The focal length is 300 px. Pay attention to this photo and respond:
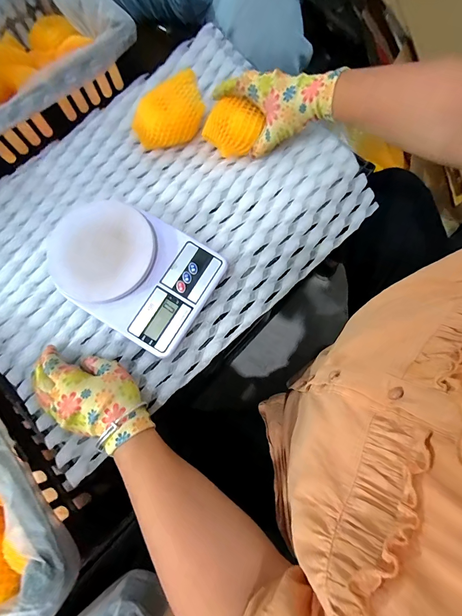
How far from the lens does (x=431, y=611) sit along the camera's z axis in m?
0.130

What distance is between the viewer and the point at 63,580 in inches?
11.19

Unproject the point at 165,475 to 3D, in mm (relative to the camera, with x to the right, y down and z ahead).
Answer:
(-62, 160, 287)

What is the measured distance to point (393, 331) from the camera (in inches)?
9.83

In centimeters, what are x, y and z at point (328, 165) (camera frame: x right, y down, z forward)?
(13.9, -20.3, 42.7)

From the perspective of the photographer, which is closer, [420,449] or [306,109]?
[420,449]

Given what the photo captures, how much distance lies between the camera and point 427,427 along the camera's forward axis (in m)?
0.185

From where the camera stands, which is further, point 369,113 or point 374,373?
point 369,113

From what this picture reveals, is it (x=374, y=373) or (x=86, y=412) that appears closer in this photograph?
(x=374, y=373)

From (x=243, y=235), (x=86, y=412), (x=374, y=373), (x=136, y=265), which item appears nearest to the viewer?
(x=374, y=373)

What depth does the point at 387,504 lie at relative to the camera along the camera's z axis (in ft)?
0.571

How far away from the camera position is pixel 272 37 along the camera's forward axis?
0.507 m

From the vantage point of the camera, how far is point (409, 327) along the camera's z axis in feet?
0.792

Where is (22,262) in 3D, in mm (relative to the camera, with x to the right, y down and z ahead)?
(-292, -63, 419)

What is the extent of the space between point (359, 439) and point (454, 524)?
7.4cm

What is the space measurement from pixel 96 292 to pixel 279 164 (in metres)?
0.309

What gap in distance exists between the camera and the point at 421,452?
7.13 inches

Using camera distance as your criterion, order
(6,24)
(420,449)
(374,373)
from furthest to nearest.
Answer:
(6,24) > (374,373) > (420,449)

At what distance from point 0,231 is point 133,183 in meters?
0.200

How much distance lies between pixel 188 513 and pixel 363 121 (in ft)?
1.515

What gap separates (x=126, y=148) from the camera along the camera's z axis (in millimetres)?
472

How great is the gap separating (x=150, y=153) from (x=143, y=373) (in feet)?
1.103

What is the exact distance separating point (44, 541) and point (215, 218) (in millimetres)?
414
